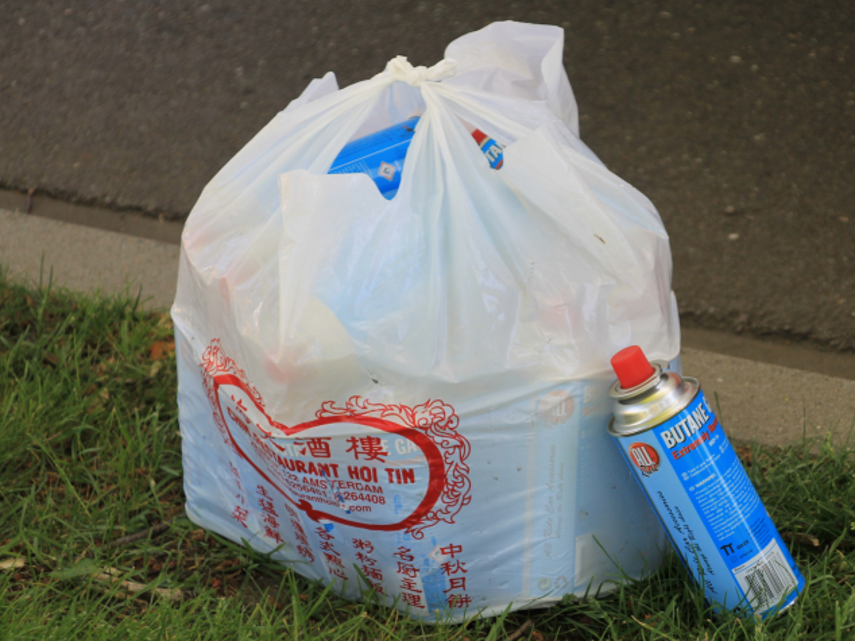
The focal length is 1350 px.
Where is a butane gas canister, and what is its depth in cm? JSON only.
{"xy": [700, 490], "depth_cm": 83.4}
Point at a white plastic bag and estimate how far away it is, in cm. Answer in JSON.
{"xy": [424, 339], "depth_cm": 82.9}
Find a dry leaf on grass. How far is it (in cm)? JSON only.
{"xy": [134, 586], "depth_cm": 92.8}
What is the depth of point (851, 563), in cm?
90.5
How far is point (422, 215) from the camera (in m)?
0.862
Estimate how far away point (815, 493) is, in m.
0.960
